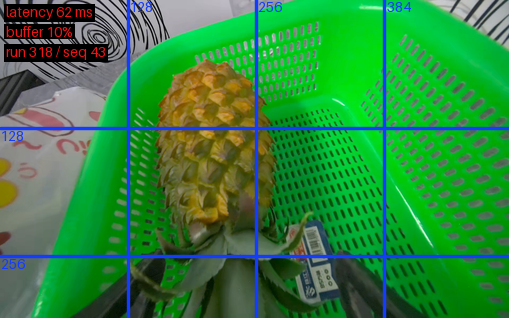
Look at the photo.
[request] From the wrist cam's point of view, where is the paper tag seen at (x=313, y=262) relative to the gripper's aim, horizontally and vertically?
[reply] 52 mm right, then 49 mm down
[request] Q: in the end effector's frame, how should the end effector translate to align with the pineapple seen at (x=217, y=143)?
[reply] 20 mm left, then 47 mm up
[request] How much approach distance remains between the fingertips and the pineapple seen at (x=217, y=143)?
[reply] 38 mm
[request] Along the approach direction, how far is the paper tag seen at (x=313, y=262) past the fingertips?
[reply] 33 mm
